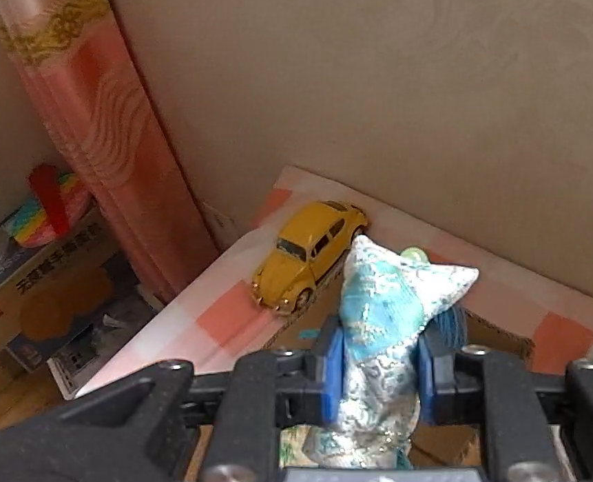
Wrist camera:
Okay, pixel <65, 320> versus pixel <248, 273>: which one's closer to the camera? pixel <248, 273>
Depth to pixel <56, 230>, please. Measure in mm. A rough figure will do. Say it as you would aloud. nine hundred twelve millimetres
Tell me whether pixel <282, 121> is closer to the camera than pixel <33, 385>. yes
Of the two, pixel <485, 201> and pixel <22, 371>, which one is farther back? pixel <22, 371>
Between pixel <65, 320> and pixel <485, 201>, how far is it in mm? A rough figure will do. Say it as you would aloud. eight hundred ninety-eight millimetres
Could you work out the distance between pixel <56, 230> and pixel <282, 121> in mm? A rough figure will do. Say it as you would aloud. six hundred one millimetres
